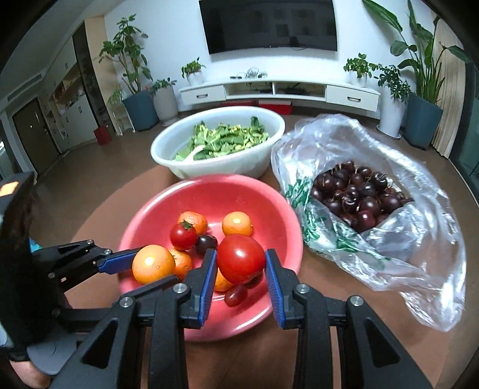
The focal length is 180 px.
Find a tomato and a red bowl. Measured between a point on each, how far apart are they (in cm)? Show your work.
Tomato: at (240, 255), depth ≈ 10.5 cm
Red bowl: at (213, 196), depth ≈ 24.4 cm
Difference in the image plane ≈ 5.7 cm
Depth difference = 24.4 − 10.5 = 13.9 cm
Distance = √(difference in the image plane² + depth difference²) = √(5.7² + 13.9²) = 15.0 cm
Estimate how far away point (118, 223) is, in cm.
28.4
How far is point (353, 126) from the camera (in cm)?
18.5
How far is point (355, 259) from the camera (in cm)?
14.7
